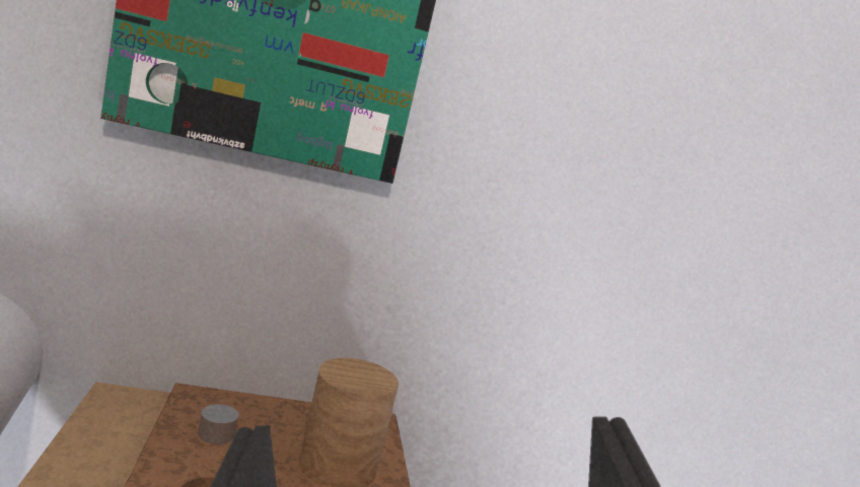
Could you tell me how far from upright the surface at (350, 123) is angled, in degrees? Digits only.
90
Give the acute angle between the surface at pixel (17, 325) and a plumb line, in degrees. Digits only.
7
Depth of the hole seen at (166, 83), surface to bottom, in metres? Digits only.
0.005
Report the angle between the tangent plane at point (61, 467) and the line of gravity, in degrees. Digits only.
0
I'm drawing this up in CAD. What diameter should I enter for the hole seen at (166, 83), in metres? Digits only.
0.014
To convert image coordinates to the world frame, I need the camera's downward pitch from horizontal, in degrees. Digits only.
73
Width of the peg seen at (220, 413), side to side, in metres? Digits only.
0.013
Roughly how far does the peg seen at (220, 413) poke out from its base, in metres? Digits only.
0.008
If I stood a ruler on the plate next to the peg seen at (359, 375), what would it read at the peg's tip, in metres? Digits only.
0.036
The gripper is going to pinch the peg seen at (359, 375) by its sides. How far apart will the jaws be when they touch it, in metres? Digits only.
0.028
